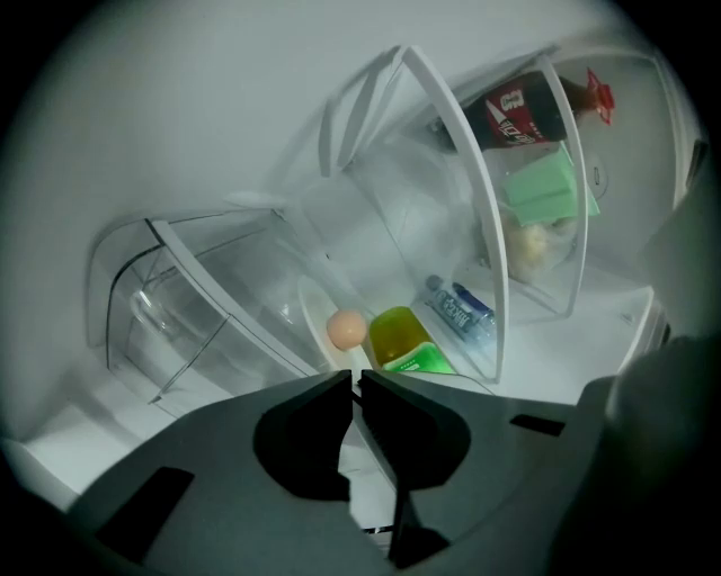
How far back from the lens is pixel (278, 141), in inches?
Roughly 3.6 in.

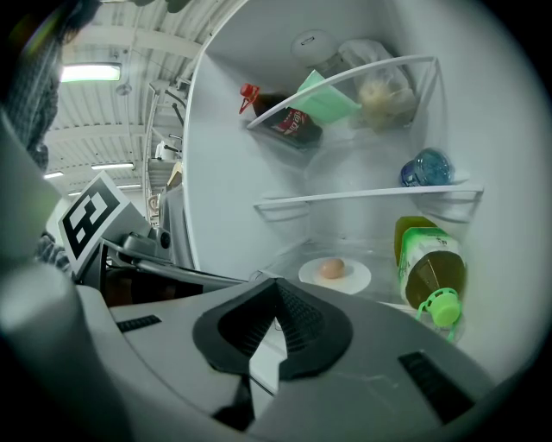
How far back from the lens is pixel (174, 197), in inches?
Roughly 20.7 in.

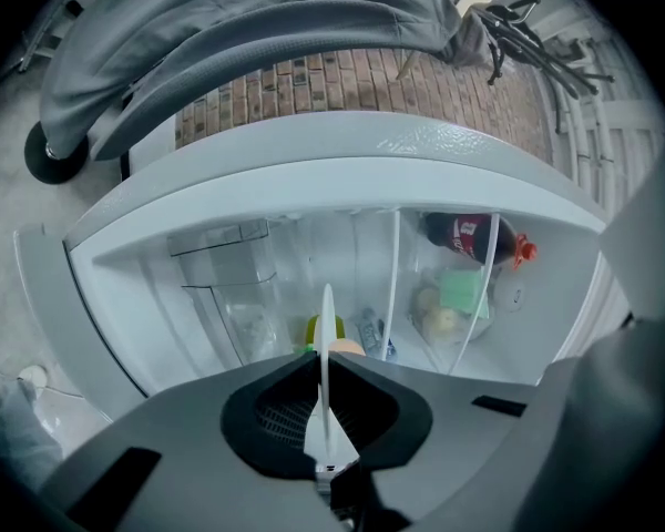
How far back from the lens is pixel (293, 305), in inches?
Roughly 20.5 in.

